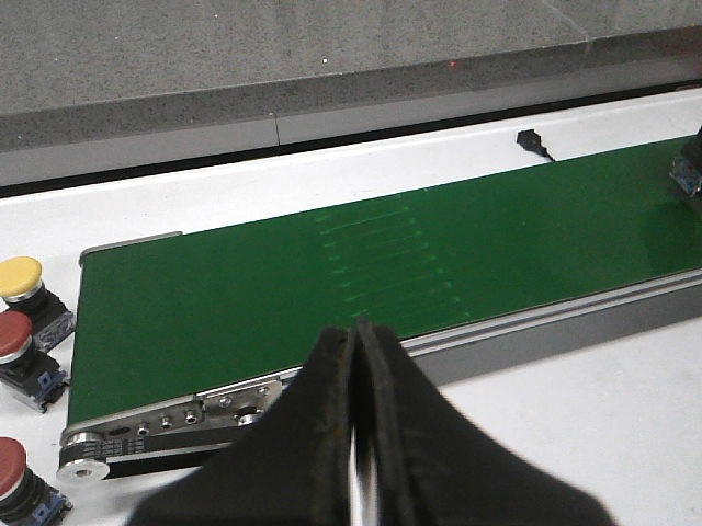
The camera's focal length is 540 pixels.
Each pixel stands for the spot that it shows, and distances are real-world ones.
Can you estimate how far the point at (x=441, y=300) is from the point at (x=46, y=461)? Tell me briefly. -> About 11.8 inches.
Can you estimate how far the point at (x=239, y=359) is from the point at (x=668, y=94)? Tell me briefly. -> About 26.3 inches.
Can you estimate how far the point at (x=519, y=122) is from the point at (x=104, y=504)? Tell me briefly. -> About 23.1 inches.
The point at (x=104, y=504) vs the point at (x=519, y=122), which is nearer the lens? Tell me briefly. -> The point at (x=104, y=504) is in front.
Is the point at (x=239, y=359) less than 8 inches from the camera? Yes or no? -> No.
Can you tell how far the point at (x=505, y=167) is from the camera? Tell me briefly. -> Its depth is about 24.1 inches.
